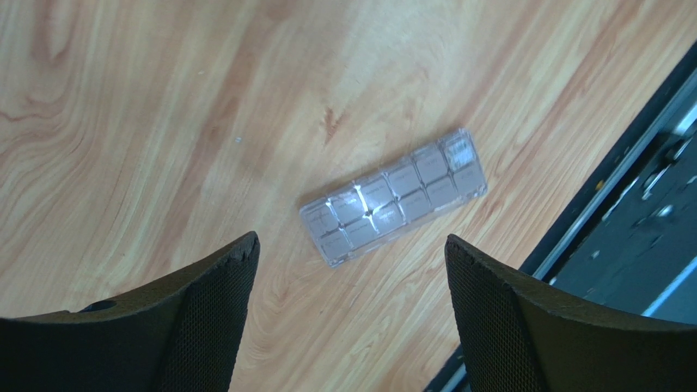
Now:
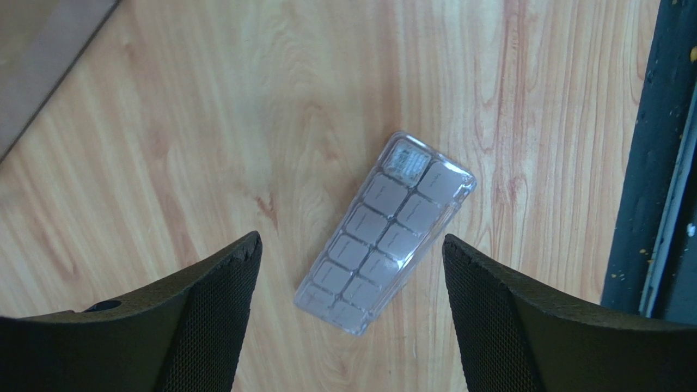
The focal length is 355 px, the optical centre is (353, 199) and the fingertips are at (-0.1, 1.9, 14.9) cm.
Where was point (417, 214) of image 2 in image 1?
[441, 193]
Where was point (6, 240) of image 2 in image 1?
out of view
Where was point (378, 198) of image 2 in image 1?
[426, 165]
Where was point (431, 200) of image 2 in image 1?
[455, 187]
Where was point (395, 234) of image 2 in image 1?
[417, 198]
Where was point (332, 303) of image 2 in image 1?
[333, 230]
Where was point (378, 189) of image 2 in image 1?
[430, 159]
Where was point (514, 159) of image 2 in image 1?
[505, 190]
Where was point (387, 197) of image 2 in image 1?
[431, 169]
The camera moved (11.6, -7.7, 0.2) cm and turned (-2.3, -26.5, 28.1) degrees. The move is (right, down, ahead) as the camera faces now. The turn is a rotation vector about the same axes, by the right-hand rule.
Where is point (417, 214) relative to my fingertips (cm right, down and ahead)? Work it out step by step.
Match in image 1: (441, 193)
Lens distortion: small
Without the rotation = (441, 193) rotated by (2.3, 26.5, -28.1) degrees = (625, 77)
Disparity in x = 625 - 417 = 208 px
Pixels from centre = 625 - 353 = 272 px
Depth = (focal length · move right - pixels from centre · move ahead) / disparity = (355 · 11.6 - 272 · 0.2) / 208 = (4118 - 54.4) / 208 = 4063.6 / 208 = 19.5 cm
Right of the camera = (x - centre x) · depth / focal length = (417 - 353) · 19.5 / 355 = 3.5 cm
Down from the camera = (y - centre y) · depth / focal length = (214 - 199) · 19.5 / 355 = 0.8 cm
From the fingertips = (right, down, depth) - fingertips = (3.5, 0.8, 19.5) - (-0.1, 1.9, 14.9) = (3.6, -1.1, 4.6) cm
Between the fingers? no
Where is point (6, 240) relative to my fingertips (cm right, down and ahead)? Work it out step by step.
Match in image 1: out of view, so can't triangulate
Depth by eye ≈ 24.3 cm
Right of the camera ≈ -24.1 cm
Down from the camera ≈ 2.8 cm
From the fingertips = (right, down, depth) - fingertips = (-24.1, 2.8, 24.3) - (-0.1, 1.9, 14.9) = (-24.0, 0.9, 9.4) cm
Between the fingers? no
